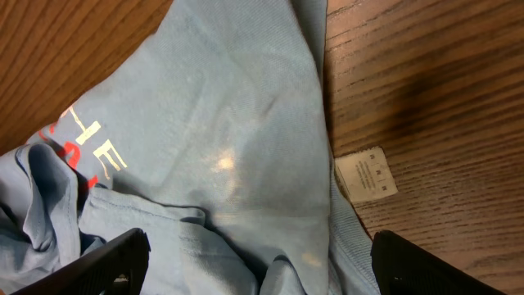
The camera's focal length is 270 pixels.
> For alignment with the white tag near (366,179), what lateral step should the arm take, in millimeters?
55 mm to the right, approximately.
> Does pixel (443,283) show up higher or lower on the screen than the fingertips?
In the photo, pixel (443,283) appears lower than the fingertips.
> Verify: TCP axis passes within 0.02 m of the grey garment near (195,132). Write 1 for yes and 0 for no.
0
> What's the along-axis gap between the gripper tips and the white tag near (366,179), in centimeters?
4.6 cm or so.
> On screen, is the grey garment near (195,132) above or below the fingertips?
The grey garment near (195,132) appears above the fingertips in the image.
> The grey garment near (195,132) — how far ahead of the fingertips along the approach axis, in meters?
Approximately 0.075 m.
